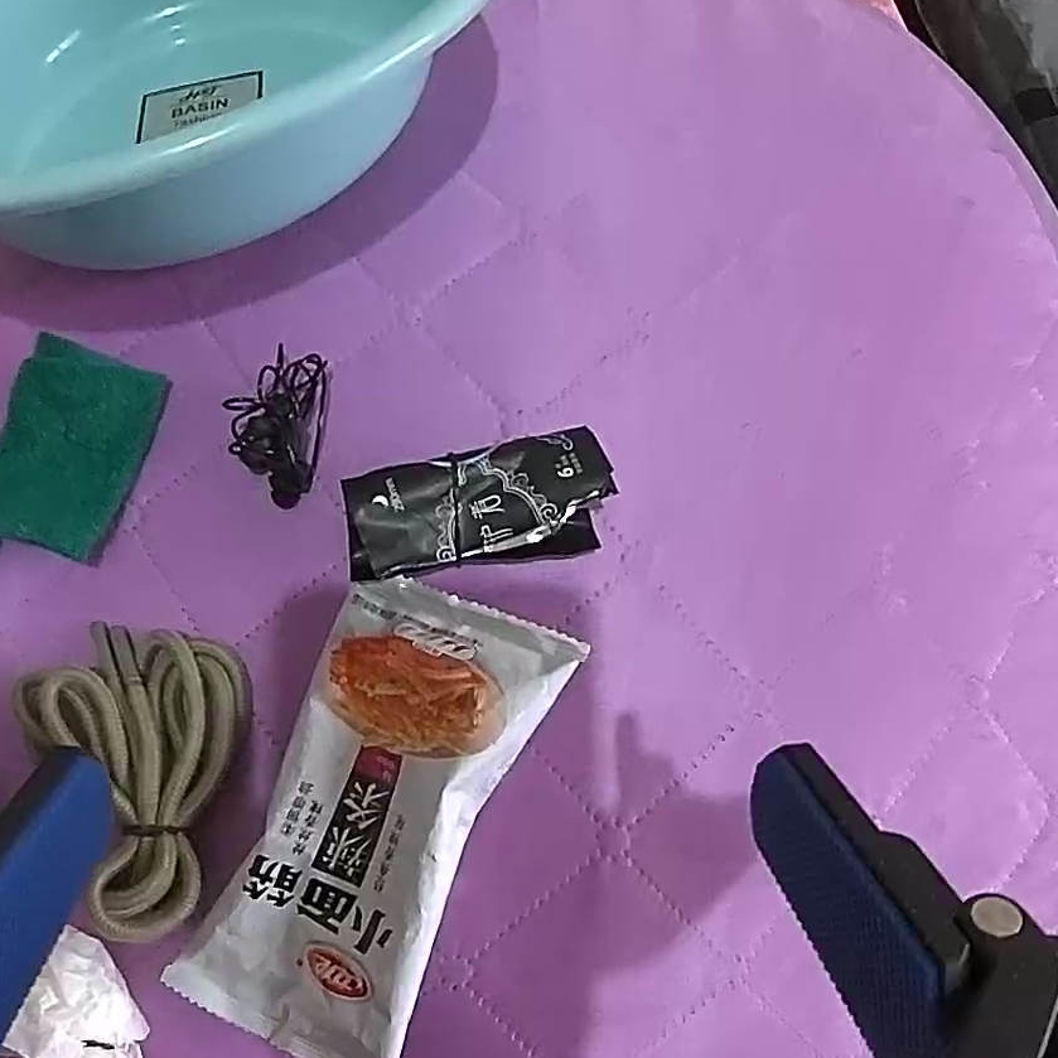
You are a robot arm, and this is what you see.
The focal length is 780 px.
When the teal basin and the snack packet seen at <391, 827> are compared by camera distance, the farther is the teal basin.
The physical width of the black packet seen at <479, 499> comes out to 32 mm.
The estimate for the length of the black packet seen at <479, 499> is 77 mm.
